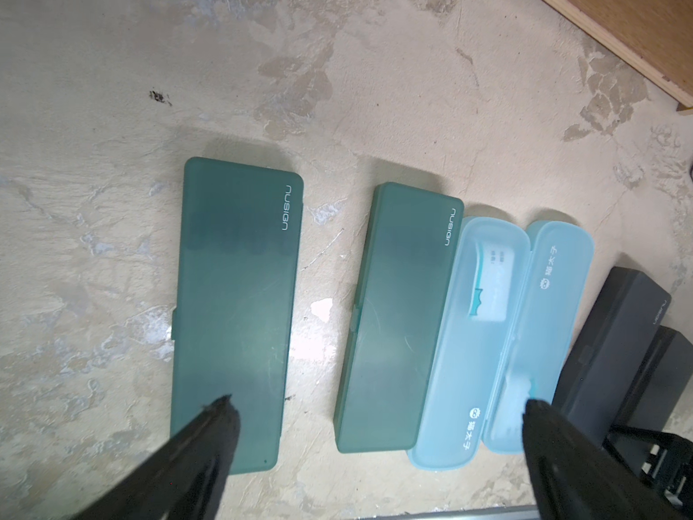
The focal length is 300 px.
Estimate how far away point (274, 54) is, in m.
0.200
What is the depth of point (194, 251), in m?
0.177
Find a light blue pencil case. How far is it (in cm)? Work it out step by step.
Pixel: (519, 273)
Edge pixels: (478, 445), (531, 225)
Size in the image = √((531 − 478)² + (445 − 225)²) = 226 px
Real size ≈ 19.9 cm
Depth = focal length × real size ÷ size in the image = 300 × 19.9 ÷ 226 = 26.4 cm
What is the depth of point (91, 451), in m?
0.199
